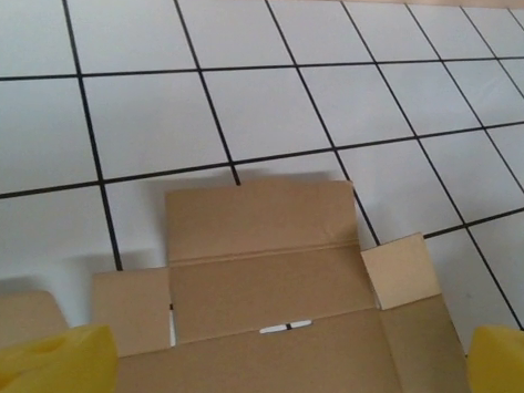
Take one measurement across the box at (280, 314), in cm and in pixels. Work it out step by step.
Real size ≈ 25.3 cm
Edge pixels: (93, 314), (448, 314)
Apparent size = 448 - 93 = 355 px
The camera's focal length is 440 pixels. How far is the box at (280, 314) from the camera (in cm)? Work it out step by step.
Distance = focal length * real size / apparent size = 440 * 25.3 / 355 = 31.4 cm
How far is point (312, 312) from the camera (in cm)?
31.6
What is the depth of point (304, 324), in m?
0.310
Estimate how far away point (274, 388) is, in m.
0.282
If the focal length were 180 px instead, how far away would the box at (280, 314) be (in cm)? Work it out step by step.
Distance = focal length * real size / apparent size = 180 * 25.3 / 355 = 12.8 cm
